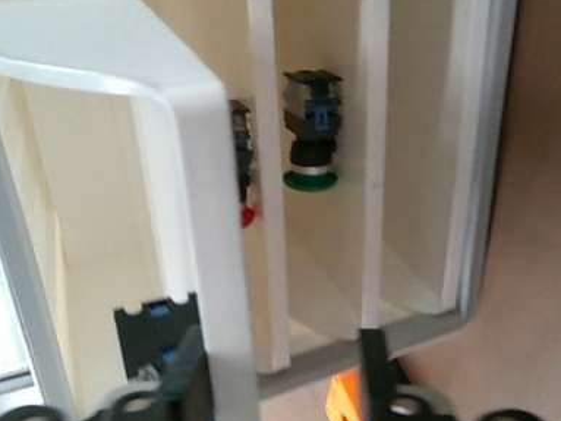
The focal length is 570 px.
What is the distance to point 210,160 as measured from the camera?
12.7cm

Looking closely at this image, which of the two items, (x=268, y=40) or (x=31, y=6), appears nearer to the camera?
(x=31, y=6)

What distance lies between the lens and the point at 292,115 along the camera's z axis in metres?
0.37

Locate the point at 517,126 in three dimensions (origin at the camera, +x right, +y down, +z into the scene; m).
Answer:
(0.146, -0.051, 0.337)

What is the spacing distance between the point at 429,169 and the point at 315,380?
16.1 cm

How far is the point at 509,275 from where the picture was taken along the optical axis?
0.37 metres

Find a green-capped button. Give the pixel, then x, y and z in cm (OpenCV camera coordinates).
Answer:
(311, 121), at (2.0, -5.8, 36.4)

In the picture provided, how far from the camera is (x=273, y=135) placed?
29.9 cm

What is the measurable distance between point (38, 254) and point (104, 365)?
115 millimetres

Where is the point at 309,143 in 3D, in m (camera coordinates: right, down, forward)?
(0.020, -0.045, 0.377)

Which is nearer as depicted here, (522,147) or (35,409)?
(35,409)

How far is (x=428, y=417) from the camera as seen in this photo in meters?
0.12

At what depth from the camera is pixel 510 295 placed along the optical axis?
0.38 metres

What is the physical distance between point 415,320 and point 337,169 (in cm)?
12.5

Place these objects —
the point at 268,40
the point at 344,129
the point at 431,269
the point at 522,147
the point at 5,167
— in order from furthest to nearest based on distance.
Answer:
1. the point at 431,269
2. the point at 344,129
3. the point at 522,147
4. the point at 268,40
5. the point at 5,167

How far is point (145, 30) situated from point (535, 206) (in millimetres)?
262

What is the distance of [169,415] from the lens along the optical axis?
0.400ft

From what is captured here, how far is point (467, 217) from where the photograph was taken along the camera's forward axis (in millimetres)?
379
